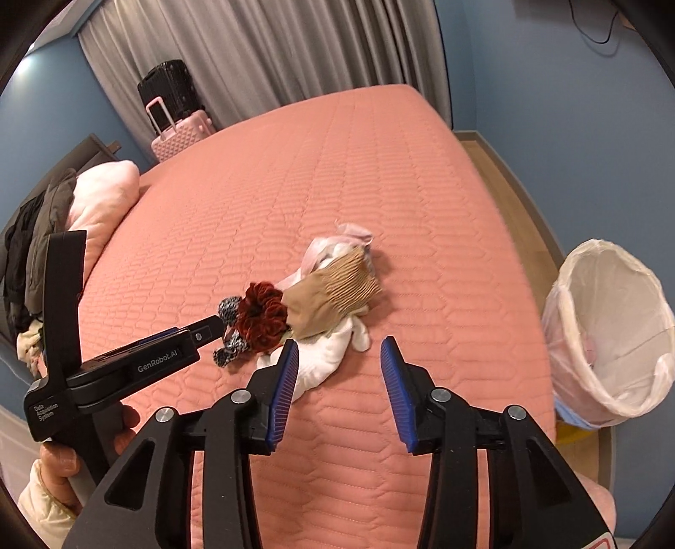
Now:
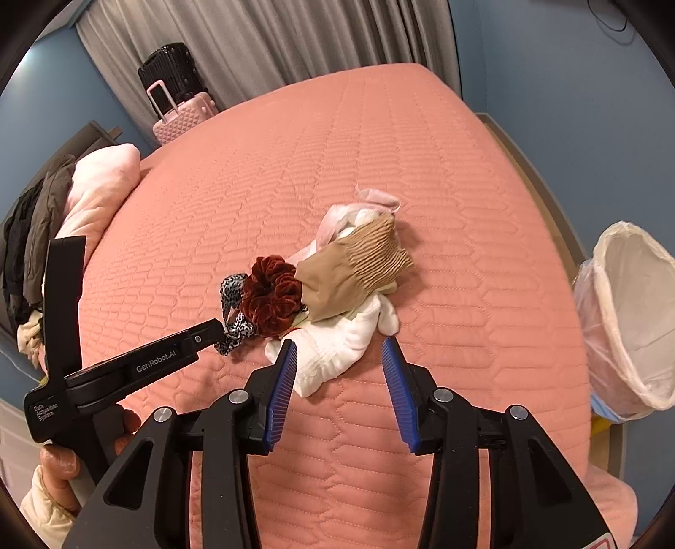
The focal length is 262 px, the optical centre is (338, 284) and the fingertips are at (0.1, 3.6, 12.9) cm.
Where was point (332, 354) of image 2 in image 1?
[312, 367]
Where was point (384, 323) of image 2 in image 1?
[357, 341]
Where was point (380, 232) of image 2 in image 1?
[353, 264]
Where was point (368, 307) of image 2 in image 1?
[343, 328]
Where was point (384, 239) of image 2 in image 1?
[356, 270]
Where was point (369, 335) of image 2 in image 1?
[342, 351]
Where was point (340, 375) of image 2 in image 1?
[320, 384]
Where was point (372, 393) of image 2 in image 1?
[349, 400]
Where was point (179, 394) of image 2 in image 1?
[180, 402]
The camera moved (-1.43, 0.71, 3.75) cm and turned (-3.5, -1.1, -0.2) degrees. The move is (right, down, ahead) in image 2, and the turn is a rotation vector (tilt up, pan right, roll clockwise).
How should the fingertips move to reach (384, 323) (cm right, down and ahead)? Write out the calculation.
Same point in image 1: (357, 341)
Lens distortion: too large to triangulate
Depth ≈ 20.5 cm
Right of the camera = (x - centre x) * depth / focal length = (384 - 338) * 20.5 / 262 = 3.6 cm
Down from the camera = (y - centre y) * depth / focal length = (323 - 284) * 20.5 / 262 = 3.1 cm
From the fingertips = (right, down, depth) - fingertips = (3.6, 3.1, 20.5) - (0.1, 3.6, 12.9) = (3.5, -0.5, 7.6) cm
Between the fingers? no
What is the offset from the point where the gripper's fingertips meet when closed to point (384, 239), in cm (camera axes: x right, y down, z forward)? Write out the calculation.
Same point in image 1: (356, 270)
Lens distortion: small
With the camera's turn undone = (356, 270) rotated by (3.5, 1.1, 0.2) degrees = (361, 254)
Disparity in x = 361 - 384 = -23 px
Pixels from centre = 361 - 338 = 23 px
Depth = (focal length * move right - pixels from centre * move ahead) / disparity = (262 * (-1.43) - 23 * 3.75) / (-23) = (-374.66 - 86.25) / (-23) = -460.91 / (-23) = 20.0 cm
Right of the camera = (x - centre x) * depth / focal length = (384 - 338) * 20.0 / 262 = 3.5 cm
Down from the camera = (y - centre y) * depth / focal length = (239 - 284) * 20.0 / 262 = -3.4 cm
From the fingertips = (right, down, depth) - fingertips = (3.5, -3.4, 20.0) - (0.1, 3.6, 12.9) = (3.4, -7.0, 7.1) cm
Between the fingers? no
